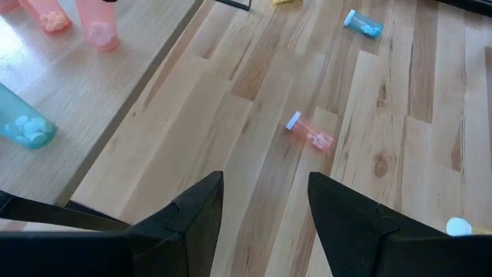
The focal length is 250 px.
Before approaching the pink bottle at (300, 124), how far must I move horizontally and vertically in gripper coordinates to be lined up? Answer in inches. Right 2.4 inches, down 1.6 inches
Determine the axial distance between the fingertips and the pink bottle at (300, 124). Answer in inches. 9.1 inches
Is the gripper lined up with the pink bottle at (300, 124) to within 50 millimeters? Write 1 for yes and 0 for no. 0
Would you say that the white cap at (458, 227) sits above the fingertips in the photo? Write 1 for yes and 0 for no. 0
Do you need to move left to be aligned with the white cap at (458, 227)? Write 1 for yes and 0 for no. 0
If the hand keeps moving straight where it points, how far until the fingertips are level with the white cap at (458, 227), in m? 0.148 meters
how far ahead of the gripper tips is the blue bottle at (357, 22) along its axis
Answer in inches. 15.0 inches
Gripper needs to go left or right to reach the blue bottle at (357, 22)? Right
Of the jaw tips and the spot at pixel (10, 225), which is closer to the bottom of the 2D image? The spot at pixel (10, 225)
